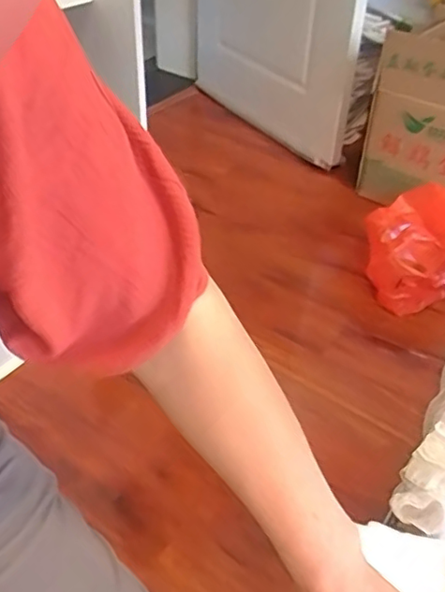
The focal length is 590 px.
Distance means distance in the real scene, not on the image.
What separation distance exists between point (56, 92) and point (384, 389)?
40.78 inches

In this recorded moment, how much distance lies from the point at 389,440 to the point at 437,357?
27.8 centimetres

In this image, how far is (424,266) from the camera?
4.176ft

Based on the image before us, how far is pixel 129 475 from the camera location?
1.050m

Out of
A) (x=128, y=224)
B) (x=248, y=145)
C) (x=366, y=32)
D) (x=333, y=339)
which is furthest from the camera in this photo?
(x=248, y=145)

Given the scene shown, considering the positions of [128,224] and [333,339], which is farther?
[333,339]

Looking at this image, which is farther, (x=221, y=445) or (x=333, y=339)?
(x=333, y=339)

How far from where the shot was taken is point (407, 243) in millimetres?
1313

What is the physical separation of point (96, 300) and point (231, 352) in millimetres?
104

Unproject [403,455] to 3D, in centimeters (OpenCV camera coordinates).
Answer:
(33.1, 29.1, 107.8)

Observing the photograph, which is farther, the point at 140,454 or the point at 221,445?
the point at 140,454

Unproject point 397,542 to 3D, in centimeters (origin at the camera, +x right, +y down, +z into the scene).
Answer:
(14.9, 20.9, 50.5)

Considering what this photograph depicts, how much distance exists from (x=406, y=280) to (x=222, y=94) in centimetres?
119.4

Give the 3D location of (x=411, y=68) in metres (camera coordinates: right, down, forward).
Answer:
(0.469, -0.564, 1.412)

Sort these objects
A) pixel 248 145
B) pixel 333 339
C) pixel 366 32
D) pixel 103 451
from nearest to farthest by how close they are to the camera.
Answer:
pixel 103 451 < pixel 333 339 < pixel 366 32 < pixel 248 145

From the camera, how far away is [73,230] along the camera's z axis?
285 millimetres

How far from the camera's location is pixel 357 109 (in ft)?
6.368

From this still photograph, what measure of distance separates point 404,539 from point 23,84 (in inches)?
18.11

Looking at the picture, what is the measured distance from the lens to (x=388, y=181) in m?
1.631

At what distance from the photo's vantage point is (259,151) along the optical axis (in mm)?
2040

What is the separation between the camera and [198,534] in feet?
3.198

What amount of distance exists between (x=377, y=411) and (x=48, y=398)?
24.93 inches

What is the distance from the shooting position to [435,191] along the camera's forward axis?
4.479 feet
